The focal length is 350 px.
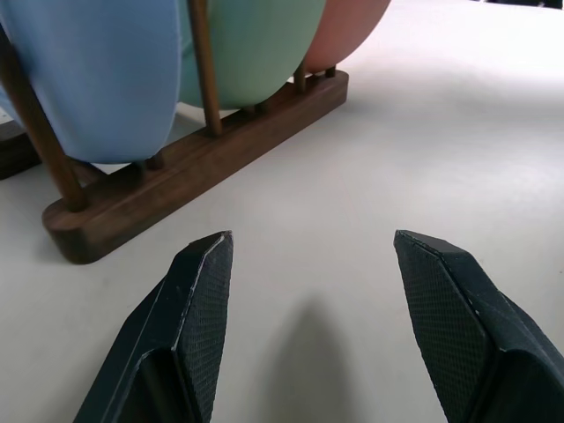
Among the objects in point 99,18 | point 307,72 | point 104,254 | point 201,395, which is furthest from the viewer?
point 307,72

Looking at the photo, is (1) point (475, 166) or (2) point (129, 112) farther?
(1) point (475, 166)

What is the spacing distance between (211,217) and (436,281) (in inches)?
4.08

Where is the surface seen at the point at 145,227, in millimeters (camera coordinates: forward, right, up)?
(155, -61, -6)

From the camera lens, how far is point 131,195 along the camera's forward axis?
148 mm

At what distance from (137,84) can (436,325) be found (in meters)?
0.11

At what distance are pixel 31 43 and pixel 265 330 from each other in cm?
11.2

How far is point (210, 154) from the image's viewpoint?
173 millimetres

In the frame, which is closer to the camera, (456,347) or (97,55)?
(456,347)

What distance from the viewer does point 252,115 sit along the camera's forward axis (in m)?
0.20

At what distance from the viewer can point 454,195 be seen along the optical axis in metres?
0.17

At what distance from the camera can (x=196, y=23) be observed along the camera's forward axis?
0.14m

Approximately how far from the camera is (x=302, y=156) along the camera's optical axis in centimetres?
19.1

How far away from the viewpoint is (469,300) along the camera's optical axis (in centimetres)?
6.4

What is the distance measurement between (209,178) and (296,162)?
1.85 inches

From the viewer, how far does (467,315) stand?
6.4 centimetres

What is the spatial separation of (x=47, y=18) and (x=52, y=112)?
0.03 m

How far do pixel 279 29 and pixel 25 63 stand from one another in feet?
0.33

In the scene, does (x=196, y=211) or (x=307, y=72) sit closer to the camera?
(x=196, y=211)

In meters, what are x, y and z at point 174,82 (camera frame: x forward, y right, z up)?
(0.113, -0.036, 0.043)

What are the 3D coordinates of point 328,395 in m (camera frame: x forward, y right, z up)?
(0.098, 0.013, -0.052)

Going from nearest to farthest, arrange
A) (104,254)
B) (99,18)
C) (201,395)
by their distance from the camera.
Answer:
(201,395) → (99,18) → (104,254)

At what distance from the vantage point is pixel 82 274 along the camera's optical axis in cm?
13.2
